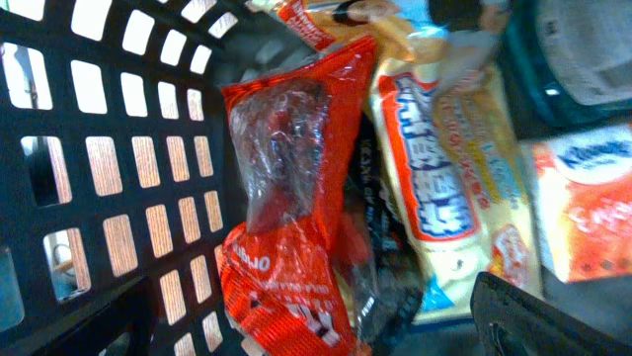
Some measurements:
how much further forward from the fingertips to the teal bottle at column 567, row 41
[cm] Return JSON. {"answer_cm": 5.9}
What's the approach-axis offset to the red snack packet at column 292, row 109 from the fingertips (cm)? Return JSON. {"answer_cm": 7.2}
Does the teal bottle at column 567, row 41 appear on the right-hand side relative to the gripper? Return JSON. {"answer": true}
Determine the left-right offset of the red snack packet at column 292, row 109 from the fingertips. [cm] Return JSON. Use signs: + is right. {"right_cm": -1.0}
